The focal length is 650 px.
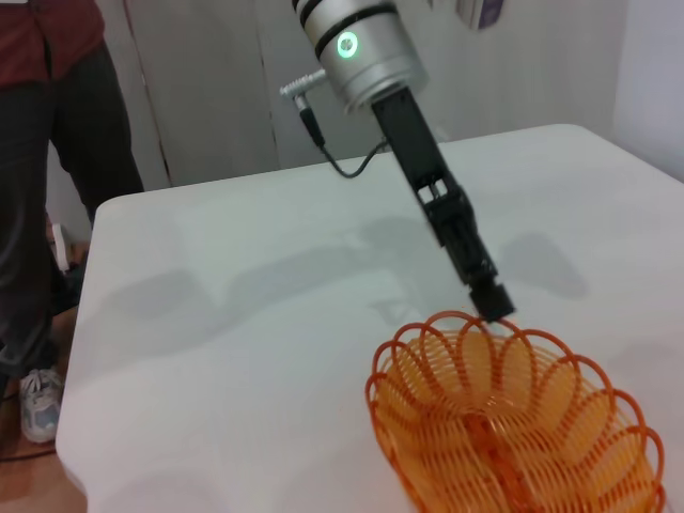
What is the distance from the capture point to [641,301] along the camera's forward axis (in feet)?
1.693

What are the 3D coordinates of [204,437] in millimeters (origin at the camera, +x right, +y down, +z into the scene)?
(-95, 118, 428)

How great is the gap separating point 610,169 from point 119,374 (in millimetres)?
548

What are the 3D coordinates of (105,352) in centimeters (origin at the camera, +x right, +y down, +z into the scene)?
(-19.3, 7.4, 51.5)

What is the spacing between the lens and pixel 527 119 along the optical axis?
1.135 metres

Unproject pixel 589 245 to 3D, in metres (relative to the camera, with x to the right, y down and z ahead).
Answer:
(0.218, -0.012, 0.591)

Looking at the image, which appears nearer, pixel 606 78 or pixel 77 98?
pixel 606 78

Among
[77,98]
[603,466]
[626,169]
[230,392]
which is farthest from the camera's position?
[77,98]

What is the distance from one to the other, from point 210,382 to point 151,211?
0.306 metres

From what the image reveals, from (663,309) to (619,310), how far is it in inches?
1.29

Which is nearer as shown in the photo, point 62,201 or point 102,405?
point 102,405

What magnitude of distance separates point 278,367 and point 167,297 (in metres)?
0.149

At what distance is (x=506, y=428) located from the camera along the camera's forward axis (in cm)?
38.6

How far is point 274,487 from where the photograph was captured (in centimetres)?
38.7

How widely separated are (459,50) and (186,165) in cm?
114.6

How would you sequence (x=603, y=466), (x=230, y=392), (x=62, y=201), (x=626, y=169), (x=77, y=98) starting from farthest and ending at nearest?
(x=62, y=201)
(x=77, y=98)
(x=626, y=169)
(x=230, y=392)
(x=603, y=466)

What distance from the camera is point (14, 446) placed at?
1520 mm

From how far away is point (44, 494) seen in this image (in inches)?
54.86

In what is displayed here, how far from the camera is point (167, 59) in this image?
203.8 centimetres

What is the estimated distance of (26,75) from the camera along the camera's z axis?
1141mm

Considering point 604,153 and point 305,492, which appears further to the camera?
point 604,153

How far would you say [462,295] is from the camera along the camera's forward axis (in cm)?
54.1

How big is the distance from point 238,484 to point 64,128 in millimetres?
1170
